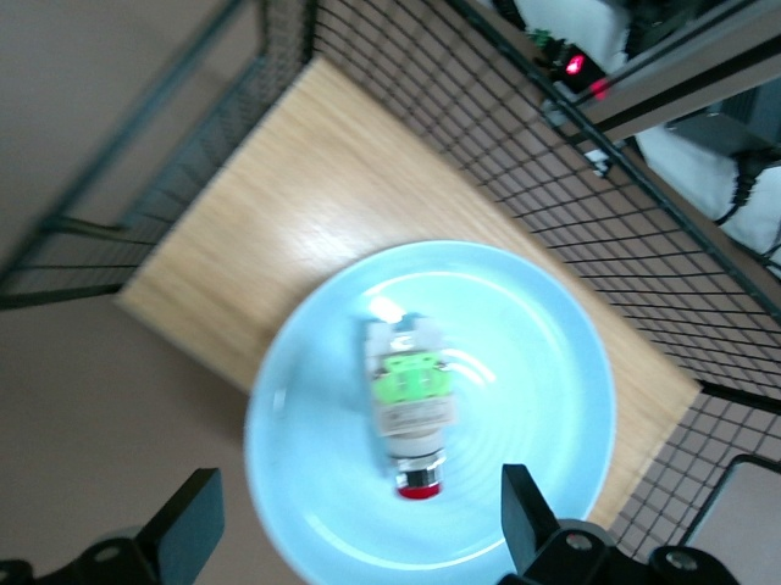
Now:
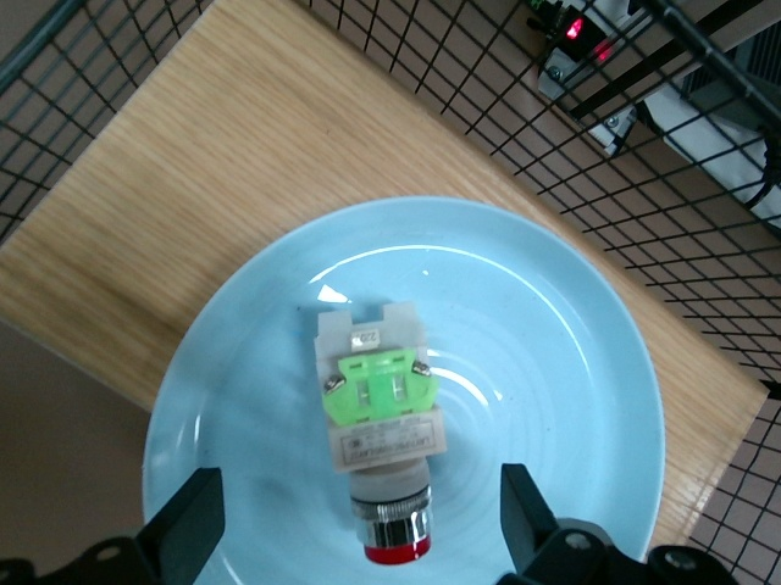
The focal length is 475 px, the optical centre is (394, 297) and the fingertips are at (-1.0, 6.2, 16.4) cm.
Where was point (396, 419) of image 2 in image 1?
[423, 400]
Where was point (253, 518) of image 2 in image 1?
[314, 464]
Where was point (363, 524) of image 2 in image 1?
[395, 471]
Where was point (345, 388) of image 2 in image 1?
[388, 378]
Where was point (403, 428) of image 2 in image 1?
[427, 407]
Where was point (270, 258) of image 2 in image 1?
[334, 285]
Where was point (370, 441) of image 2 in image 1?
[404, 415]
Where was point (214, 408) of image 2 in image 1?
[292, 387]
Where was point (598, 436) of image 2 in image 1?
[566, 418]
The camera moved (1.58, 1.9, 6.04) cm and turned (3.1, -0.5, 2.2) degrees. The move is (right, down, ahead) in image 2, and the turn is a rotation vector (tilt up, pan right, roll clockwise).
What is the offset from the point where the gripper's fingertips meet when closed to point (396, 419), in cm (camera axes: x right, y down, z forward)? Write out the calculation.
Same point in image 1: (423, 400)
Lens distortion: small
With the camera's turn undone = (423, 400) rotated by (-3.1, 0.5, -2.2) degrees = (432, 426)
Disparity in x = 432 - 396 = 36 px
Pixels from centre = 432 - 394 = 38 px
Depth = (focal length · move right - pixels from centre · move ahead) / disparity = (475 · 1.58 - 38 · 6.04) / 36 = (750.5 - 229.52) / 36 = 520.98 / 36 = 14.5 cm
Right of the camera = (x - centre x) · depth / focal length = (396 - 394) · 14.5 / 475 = 0.1 cm
Down from the camera = (y - centre y) · depth / focal length = (419 - 297) · 14.5 / 475 = 3.7 cm
From the fingertips = (right, down, depth) - fingertips = (0.1, 3.7, 14.5) - (-1.0, 6.2, 16.4) = (1.1, -2.5, -1.9) cm
Is that point where the fingertips would close? no
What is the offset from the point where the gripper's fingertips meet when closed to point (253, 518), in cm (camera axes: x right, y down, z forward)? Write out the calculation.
Same point in image 1: (314, 464)
Lens distortion: small
With the camera's turn undone = (314, 464) rotated by (-3.1, 0.5, -2.2) degrees = (324, 496)
Disparity in x = 324 - 253 = 71 px
Pixels from centre = 324 - 394 = -70 px
Depth = (focal length · move right - pixels from centre · move ahead) / disparity = (475 · 1.58 - (-70) · 6.04) / 71 = (750.5 - (-422.8)) / 71 = 1173.3 / 71 = 16.5 cm
Right of the camera ≈ -5.0 cm
Down from the camera ≈ 7.8 cm
From the fingertips = (right, down, depth) - fingertips = (-5.0, 7.8, 16.5) - (-1.0, 6.2, 16.4) = (-4.0, 1.6, 0.1) cm
Is that point where the fingertips would close? maybe
